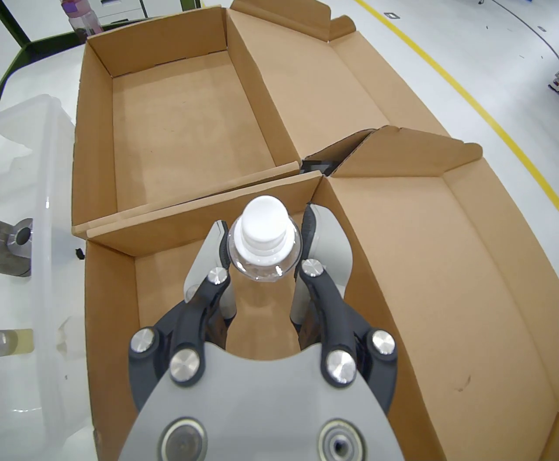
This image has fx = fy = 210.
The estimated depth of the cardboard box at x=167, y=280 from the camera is twenty-two centimetres.
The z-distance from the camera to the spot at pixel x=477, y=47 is one hundred fifty-seven centimetres.
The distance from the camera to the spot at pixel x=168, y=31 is thirty-one centimetres.
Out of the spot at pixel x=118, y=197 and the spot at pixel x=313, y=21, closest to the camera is the spot at pixel x=118, y=197.
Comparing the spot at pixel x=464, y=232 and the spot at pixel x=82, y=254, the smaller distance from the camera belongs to the spot at pixel x=82, y=254.
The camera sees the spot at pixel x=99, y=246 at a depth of eighteen centimetres.
